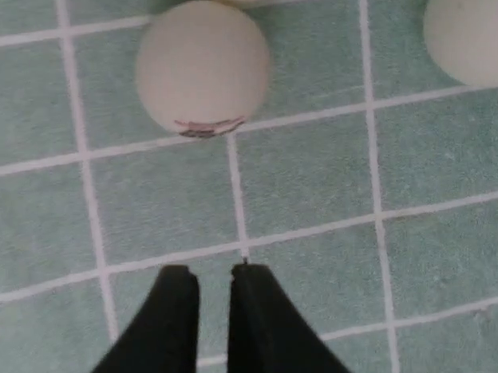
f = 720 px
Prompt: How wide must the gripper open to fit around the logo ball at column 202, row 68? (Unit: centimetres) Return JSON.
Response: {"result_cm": 4.0}

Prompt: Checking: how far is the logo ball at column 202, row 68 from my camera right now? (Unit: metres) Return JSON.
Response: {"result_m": 0.213}

